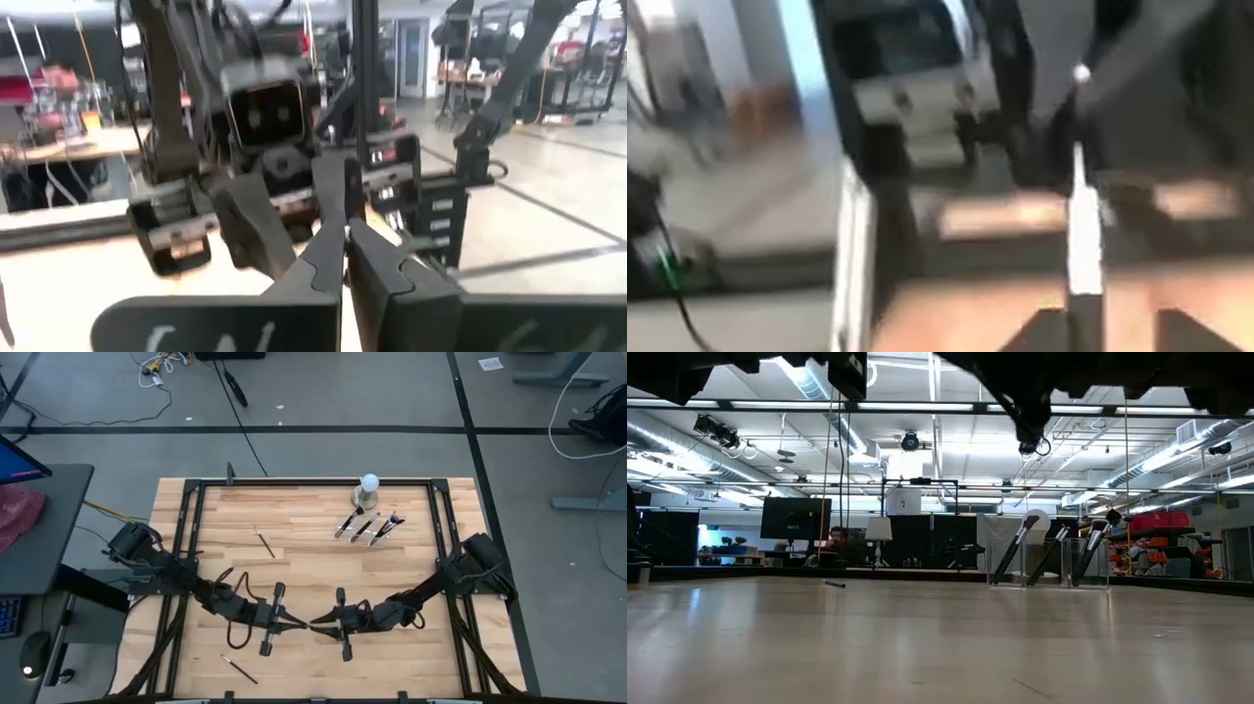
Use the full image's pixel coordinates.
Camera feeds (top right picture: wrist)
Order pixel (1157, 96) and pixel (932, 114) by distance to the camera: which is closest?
Pixel (1157, 96).
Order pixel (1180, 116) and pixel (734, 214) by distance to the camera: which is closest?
Pixel (1180, 116).
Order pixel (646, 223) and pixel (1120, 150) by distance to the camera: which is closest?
Pixel (1120, 150).
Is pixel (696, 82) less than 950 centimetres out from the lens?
Yes.
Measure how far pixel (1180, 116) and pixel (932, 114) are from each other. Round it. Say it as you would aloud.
Ten centimetres.
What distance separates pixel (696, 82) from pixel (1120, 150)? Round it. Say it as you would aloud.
Four hundred forty-nine centimetres.
